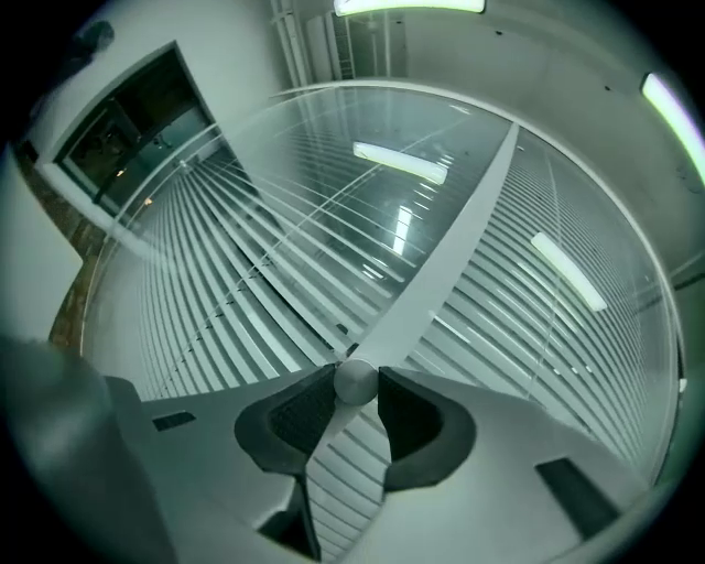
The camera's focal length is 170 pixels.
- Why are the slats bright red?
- They aren't red; they're whitish grey.
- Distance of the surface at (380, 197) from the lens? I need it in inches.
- Roughly 8.8 inches.
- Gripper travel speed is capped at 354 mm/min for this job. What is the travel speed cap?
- The travel speed is capped at 354 mm/min.
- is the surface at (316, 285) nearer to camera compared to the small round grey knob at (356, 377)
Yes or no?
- No.
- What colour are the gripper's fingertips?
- The gripper's fingertips are black.
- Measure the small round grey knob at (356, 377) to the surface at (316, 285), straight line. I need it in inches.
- Roughly 4.1 inches.
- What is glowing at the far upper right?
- A long ceiling light
